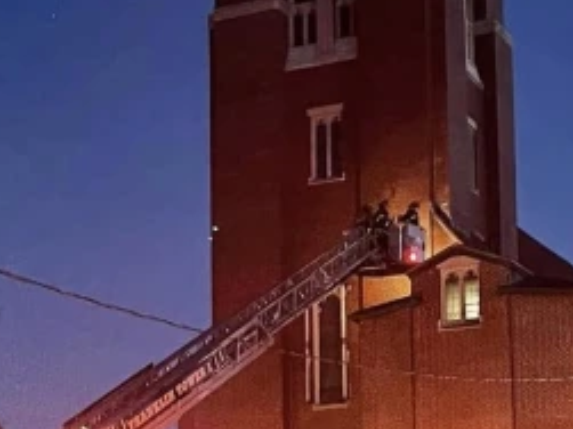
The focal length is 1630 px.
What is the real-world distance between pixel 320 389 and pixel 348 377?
1.11 meters

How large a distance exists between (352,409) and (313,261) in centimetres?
445

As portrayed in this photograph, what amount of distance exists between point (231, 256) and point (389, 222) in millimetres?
5843

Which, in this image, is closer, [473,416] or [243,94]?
[473,416]

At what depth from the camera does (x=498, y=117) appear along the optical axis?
171 feet

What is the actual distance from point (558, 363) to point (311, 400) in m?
9.32

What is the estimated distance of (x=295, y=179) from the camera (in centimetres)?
5029

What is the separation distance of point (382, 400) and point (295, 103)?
36.8 ft

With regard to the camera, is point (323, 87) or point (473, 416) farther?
point (323, 87)

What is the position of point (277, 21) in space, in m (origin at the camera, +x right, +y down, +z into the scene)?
(-0.27, -6.04, 51.36)

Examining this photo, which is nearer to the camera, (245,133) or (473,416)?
(473,416)

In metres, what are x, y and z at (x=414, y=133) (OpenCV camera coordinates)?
(3.79, -2.41, 48.28)

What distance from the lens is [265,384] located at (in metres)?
48.7

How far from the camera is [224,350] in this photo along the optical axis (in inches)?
1634

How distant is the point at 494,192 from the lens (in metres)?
51.8

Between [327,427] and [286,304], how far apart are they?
4.96m

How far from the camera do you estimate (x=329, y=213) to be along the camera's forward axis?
4944 cm

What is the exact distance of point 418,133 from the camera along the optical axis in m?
48.2

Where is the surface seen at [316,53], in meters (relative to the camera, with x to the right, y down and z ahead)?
(0.93, -5.01, 50.97)

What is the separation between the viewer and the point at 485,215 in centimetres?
5142

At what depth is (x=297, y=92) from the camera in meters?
51.0
